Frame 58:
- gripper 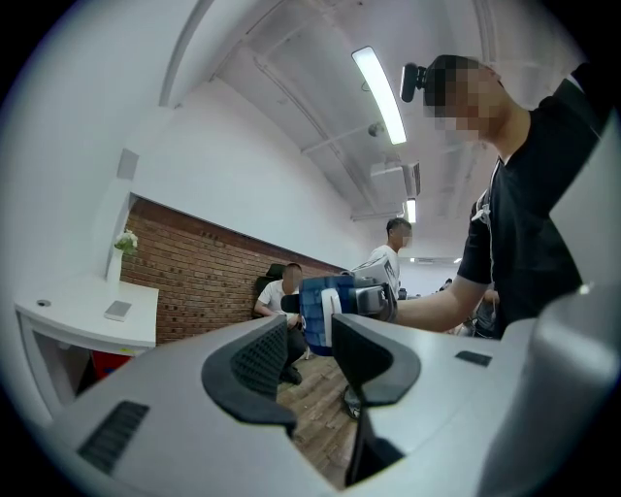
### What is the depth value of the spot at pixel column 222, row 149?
1.14 m.

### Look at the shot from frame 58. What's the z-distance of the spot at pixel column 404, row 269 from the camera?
4.37 m.

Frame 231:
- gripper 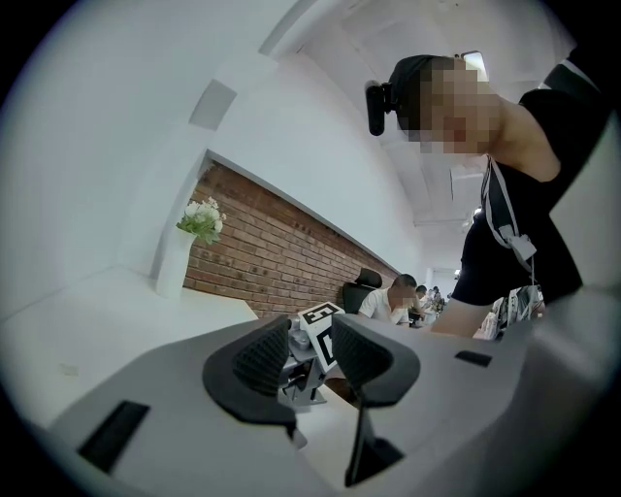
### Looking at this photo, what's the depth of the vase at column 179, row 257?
0.40 m.

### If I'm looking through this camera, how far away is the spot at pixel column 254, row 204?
0.84 m.

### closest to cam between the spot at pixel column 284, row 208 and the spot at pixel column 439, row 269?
The spot at pixel column 284, row 208.

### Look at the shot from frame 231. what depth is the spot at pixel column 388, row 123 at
1.40 m.

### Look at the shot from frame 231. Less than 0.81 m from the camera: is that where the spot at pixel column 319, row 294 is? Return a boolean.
False

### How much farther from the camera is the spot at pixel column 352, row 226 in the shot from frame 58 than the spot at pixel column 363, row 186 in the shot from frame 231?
2.10 m.

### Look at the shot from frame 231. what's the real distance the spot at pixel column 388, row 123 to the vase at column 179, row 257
2.37 m.

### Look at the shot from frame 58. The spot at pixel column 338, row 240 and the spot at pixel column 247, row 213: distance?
1.94 m.

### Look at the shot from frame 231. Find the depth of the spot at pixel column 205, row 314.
0.40 m.

